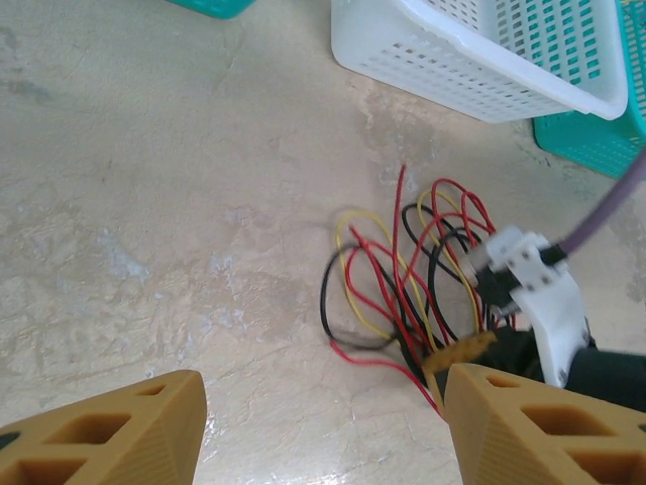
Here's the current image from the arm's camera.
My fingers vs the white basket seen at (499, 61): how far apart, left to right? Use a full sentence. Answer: Measured left/right from the fingertips, the white basket seen at (499, 61) sits 107 millimetres right.
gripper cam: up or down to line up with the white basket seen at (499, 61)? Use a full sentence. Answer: To point straight at the white basket seen at (499, 61), the robot's hand shifts in its camera picture up.
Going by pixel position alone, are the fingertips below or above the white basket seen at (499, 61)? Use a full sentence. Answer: In the photo, the fingertips are below the white basket seen at (499, 61).
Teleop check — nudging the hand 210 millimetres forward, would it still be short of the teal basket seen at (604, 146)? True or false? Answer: true
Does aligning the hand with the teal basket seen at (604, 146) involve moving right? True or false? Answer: true
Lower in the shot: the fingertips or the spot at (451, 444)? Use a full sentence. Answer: In the shot, the spot at (451, 444) appears lower than the fingertips.
